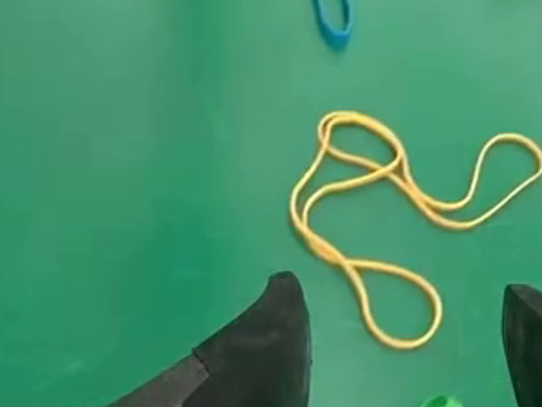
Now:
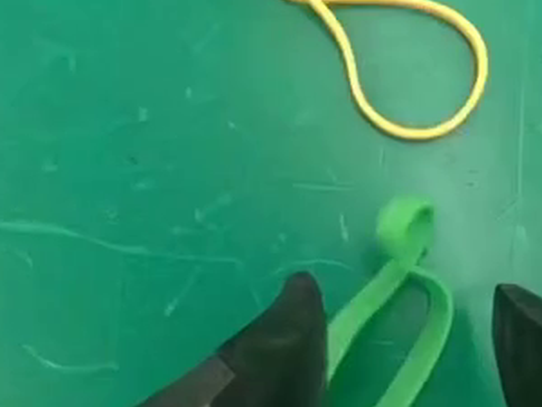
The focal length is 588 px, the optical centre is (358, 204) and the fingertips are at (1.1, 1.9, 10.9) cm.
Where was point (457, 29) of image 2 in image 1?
[423, 289]
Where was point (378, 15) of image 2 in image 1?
[377, 277]
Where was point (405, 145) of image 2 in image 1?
[393, 354]
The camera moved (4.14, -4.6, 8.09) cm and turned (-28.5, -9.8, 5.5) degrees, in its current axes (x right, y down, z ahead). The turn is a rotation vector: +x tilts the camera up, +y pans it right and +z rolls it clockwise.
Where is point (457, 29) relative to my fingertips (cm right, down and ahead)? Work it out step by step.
In image 1: (423, 289)
Lens distortion: small
Corrected for the turn = (423, 289) rotated by (28.5, 9.8, -5.5) degrees = (530, -29)
Shift in x = 530 - 457 = 73 px
Pixels from centre = 530 - 358 = 172 px
Depth = (focal length * move right - pixels from centre * move ahead) / shift = (588 * 4.14 - 172 * 8.09) / 73 = (2434.32 - 1391.48) / 73 = 1042.84 / 73 = 14.3 cm
Right of the camera = (x - centre x) * depth / focal length = (457 - 358) * 14.3 / 588 = 2.4 cm
Down from the camera = (y - centre y) * depth / focal length = (29 - 204) * 14.3 / 588 = -4.3 cm
From the fingertips = (right, down, depth) - fingertips = (2.4, -4.3, 14.3) - (1.1, 1.9, 10.9) = (1.3, -6.2, 3.4) cm
Would closing now pinch that exact spot? no
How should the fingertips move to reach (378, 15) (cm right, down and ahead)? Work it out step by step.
In image 1: (377, 277)
Lens distortion: small
Corrected for the turn = (377, 277) rotated by (28.5, 9.8, -5.5) degrees = (479, -37)
Shift in x = 479 - 378 = 101 px
Pixels from centre = 479 - 358 = 121 px
Depth = (focal length * move right - pixels from centre * move ahead) / shift = (588 * 4.14 - 121 * 8.09) / 101 = (2434.32 - 978.89) / 101 = 1455.43 / 101 = 14.4 cm
Right of the camera = (x - centre x) * depth / focal length = (378 - 358) * 14.4 / 588 = 0.5 cm
Down from the camera = (y - centre y) * depth / focal length = (15 - 204) * 14.4 / 588 = -4.6 cm
From the fingertips = (right, down, depth) - fingertips = (0.5, -4.6, 14.4) - (1.1, 1.9, 10.9) = (-0.6, -6.5, 3.5) cm
Would closing now pinch that exact spot? no
